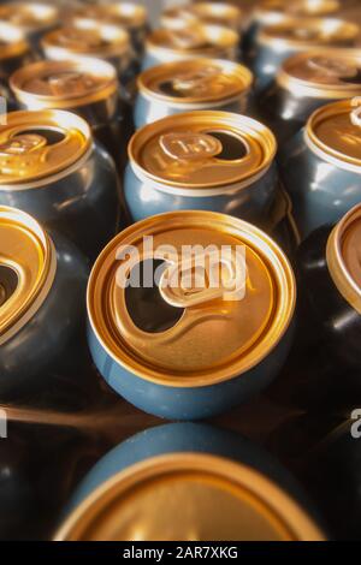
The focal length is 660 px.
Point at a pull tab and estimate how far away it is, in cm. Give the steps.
Location: (205, 278)
Endpoints: (160, 291), (246, 267)
Size in pixels = √((246 − 160)² + (291 − 267)²) = 89 px
Actual size ≈ 2.3 cm
Depth = focal length × actual size / size in pixels = 660 × 2.3 / 89 = 17.1 cm
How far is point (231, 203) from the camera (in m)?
0.194
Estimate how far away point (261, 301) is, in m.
0.168
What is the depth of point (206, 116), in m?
0.229
